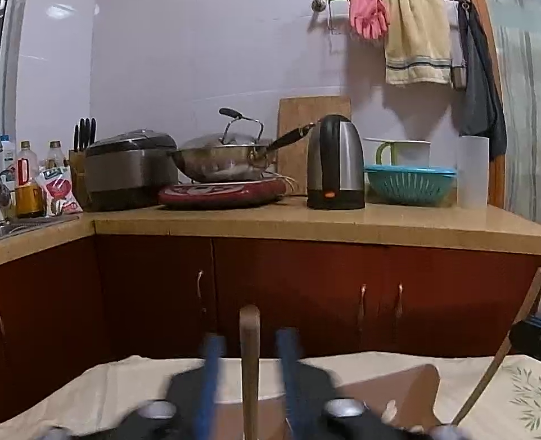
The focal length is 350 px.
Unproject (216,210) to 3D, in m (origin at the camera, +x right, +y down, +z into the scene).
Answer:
(-0.134, -0.024, 0.849)

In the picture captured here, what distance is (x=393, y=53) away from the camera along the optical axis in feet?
3.311

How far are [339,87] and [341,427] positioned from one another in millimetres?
1226

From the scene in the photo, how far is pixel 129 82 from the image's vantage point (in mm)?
1386

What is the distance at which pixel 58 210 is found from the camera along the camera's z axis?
952 mm

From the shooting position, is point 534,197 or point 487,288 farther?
point 534,197

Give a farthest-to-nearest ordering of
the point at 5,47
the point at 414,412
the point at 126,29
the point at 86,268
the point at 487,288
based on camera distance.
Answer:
1. the point at 126,29
2. the point at 5,47
3. the point at 86,268
4. the point at 487,288
5. the point at 414,412

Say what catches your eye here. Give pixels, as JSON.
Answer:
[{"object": "wooden handle", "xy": [249, 355]}]

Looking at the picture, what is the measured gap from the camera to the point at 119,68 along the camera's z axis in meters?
1.392

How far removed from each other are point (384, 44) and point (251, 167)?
654 mm

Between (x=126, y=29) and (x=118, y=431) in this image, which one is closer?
(x=118, y=431)

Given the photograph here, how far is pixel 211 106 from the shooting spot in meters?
1.296

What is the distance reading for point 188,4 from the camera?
125.6 centimetres

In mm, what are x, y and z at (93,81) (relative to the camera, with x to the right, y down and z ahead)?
(-855, -710, 1445)

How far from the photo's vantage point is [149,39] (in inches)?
52.36

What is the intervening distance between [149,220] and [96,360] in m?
0.436

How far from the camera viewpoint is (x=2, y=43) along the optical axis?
101.9cm

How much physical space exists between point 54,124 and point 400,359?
1.536 meters
